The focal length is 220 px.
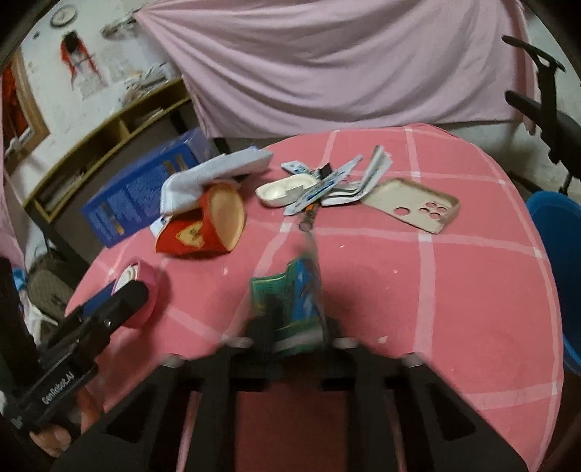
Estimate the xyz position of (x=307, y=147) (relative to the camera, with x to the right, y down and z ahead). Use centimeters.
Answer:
(2.5, -12.7, 28.1)

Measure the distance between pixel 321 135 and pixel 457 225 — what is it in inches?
8.96

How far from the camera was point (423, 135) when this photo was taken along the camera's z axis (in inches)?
9.01

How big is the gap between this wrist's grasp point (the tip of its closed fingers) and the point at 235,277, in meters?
0.05

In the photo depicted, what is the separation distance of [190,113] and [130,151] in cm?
46.0

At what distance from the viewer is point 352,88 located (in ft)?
2.52

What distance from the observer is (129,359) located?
4.97 inches

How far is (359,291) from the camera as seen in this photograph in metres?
0.12

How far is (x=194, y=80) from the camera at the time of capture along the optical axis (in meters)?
0.87

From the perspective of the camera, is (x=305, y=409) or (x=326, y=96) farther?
(x=326, y=96)

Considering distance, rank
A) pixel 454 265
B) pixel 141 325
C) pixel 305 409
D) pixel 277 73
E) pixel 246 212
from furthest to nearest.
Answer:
pixel 277 73
pixel 246 212
pixel 141 325
pixel 454 265
pixel 305 409

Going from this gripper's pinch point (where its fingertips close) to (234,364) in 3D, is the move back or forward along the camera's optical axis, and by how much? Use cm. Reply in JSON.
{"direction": "back", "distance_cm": 6.0}

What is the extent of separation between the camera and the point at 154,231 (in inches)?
8.67

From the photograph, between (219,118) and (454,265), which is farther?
(219,118)

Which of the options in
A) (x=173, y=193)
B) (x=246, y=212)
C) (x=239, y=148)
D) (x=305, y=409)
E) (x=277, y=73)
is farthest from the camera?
(x=239, y=148)

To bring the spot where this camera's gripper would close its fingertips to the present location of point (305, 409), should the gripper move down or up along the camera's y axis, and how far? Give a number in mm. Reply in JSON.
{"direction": "down", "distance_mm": 42}

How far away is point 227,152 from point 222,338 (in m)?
1.44

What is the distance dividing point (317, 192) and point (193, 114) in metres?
1.44

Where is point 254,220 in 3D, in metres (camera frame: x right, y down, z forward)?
(-0.030, -0.019, 0.193)

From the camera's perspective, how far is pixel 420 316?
0.10m

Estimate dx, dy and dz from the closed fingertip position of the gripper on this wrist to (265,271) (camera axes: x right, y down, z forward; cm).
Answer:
(-1.7, -1.7, 2.1)

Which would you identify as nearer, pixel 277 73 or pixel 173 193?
pixel 173 193

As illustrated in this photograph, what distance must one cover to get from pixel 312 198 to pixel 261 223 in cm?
4.8

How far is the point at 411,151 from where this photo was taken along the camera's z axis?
8.49 inches

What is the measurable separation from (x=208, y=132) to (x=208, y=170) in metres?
1.24

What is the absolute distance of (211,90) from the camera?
3.004 ft

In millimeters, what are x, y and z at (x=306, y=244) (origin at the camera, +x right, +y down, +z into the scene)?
(13, 1, 157)
